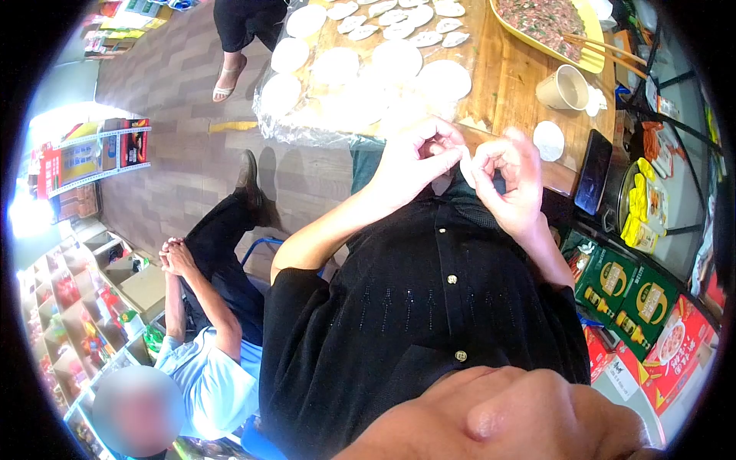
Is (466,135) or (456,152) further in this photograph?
(466,135)

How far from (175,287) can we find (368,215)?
827mm

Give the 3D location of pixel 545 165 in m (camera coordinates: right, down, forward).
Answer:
(0.308, -0.124, 0.326)

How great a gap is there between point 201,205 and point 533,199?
162.6cm

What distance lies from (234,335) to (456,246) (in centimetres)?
61.4

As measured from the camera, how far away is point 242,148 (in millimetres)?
1071

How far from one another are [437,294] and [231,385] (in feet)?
1.867

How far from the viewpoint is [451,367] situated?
0.558 ft

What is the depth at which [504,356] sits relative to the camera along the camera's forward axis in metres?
0.177

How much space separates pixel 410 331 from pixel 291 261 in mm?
219

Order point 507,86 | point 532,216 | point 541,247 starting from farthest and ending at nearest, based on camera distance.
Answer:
point 507,86
point 541,247
point 532,216

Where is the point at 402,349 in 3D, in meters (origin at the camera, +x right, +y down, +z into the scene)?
(0.027, 0.104, 0.195)

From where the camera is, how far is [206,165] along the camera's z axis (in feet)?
3.690

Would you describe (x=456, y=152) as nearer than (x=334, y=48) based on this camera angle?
Yes

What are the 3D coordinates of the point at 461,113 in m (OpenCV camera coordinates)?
(0.142, -0.196, 0.326)

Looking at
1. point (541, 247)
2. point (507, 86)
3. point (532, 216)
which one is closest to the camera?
point (532, 216)

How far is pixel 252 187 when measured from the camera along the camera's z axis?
36.91 inches

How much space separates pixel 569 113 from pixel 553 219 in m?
0.695

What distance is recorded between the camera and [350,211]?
0.293 m

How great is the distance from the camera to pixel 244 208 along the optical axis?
2.990 ft

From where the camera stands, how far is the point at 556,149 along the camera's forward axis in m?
0.305

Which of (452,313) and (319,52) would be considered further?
(319,52)

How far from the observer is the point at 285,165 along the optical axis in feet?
3.507
